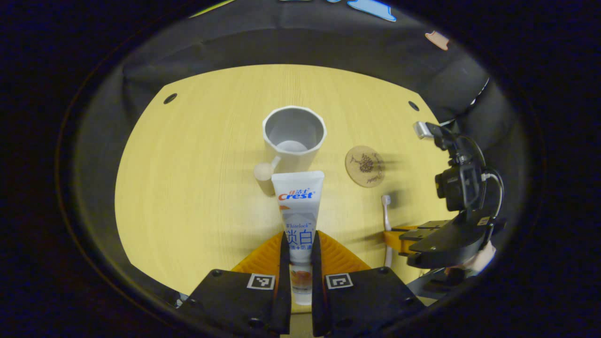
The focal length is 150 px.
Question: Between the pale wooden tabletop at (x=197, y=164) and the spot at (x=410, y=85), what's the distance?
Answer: 0.951 metres

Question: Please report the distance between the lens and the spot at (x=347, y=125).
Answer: 0.377 metres

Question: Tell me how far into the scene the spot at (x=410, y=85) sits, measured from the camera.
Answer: 0.469 metres

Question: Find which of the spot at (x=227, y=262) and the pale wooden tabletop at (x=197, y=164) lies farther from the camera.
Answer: the pale wooden tabletop at (x=197, y=164)

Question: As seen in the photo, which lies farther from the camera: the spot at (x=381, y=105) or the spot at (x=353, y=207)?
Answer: the spot at (x=381, y=105)

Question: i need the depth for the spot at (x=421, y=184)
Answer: 0.327 metres

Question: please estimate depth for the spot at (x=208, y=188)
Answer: 0.290 metres

